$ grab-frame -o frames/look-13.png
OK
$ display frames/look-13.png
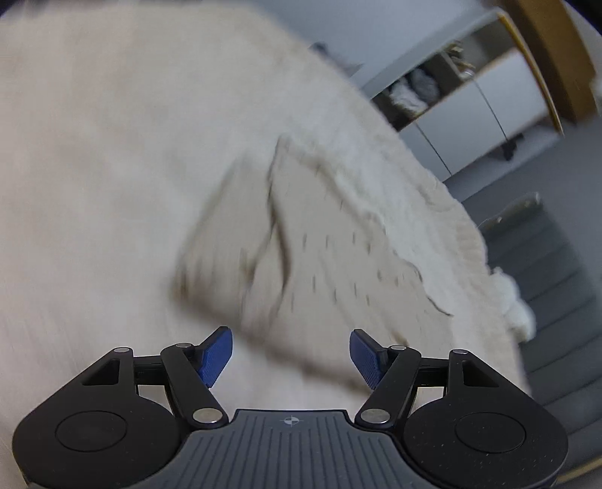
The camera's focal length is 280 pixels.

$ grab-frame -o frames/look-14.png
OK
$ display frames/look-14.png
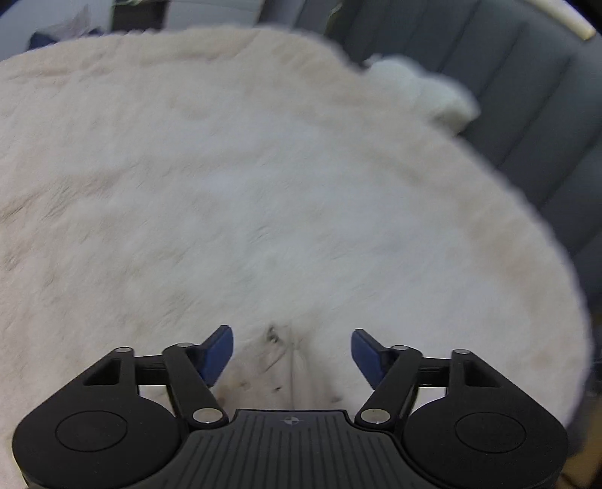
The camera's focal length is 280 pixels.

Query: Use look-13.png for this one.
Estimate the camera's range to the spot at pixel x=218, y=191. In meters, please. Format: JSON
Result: {"answer_m": 0.263}
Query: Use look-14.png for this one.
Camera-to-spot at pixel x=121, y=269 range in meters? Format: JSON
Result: {"answer_m": 0.226}
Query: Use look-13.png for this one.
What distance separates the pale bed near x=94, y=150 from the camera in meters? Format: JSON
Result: {"answer_m": 0.179}
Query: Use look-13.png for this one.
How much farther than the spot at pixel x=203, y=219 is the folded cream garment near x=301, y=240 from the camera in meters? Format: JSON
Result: {"answer_m": 0.082}
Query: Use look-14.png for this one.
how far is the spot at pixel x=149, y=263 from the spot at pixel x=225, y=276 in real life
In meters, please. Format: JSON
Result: {"answer_m": 0.075}
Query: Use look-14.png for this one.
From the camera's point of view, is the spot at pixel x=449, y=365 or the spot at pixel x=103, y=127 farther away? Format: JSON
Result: {"answer": "spot at pixel x=103, y=127"}
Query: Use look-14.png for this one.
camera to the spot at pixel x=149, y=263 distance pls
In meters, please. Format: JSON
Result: {"answer_m": 0.241}
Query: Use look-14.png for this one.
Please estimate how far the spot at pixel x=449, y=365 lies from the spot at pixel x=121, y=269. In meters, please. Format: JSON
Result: {"answer_m": 0.260}
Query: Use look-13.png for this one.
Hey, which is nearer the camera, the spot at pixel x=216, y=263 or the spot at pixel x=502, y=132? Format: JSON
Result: {"answer": "spot at pixel x=216, y=263"}
